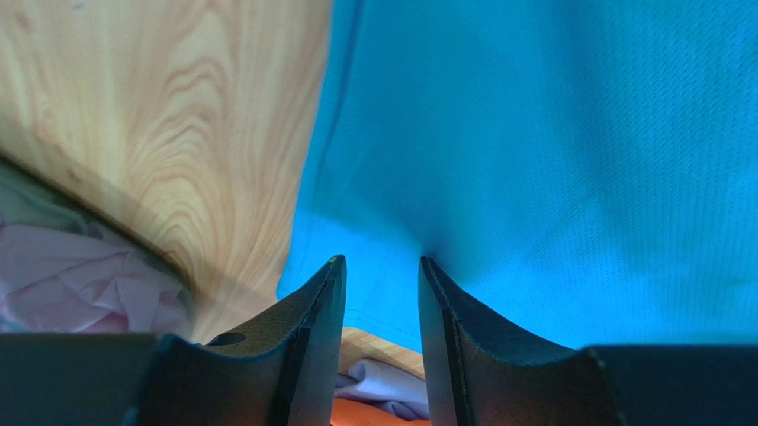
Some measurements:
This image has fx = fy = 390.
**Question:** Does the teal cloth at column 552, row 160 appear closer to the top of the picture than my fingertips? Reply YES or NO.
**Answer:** YES

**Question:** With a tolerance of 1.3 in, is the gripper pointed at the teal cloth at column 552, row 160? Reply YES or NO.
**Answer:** NO

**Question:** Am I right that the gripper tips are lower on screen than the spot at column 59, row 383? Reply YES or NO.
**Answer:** NO

